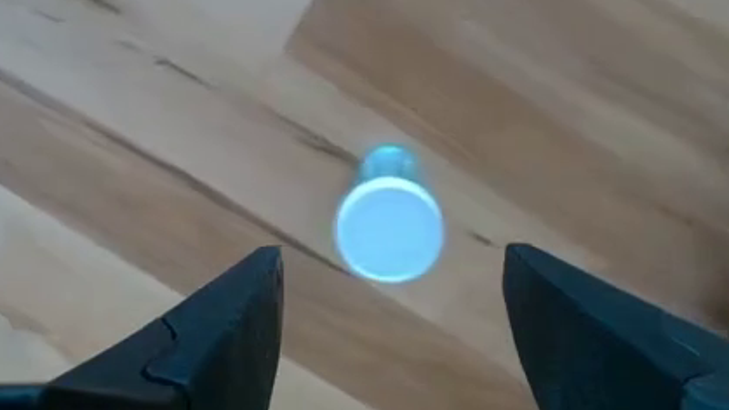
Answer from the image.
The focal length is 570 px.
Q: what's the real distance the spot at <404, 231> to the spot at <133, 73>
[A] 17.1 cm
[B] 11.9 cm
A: [B]
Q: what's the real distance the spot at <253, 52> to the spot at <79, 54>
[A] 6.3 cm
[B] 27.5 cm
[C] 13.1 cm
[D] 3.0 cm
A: [A]
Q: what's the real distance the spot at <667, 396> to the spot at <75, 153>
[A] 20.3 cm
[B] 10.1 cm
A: [A]
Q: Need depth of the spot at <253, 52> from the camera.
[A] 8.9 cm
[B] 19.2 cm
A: [B]
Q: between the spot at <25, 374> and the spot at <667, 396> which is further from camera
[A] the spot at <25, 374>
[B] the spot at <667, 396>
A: [A]
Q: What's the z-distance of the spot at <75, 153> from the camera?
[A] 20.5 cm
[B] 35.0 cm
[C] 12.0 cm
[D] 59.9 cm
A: [A]
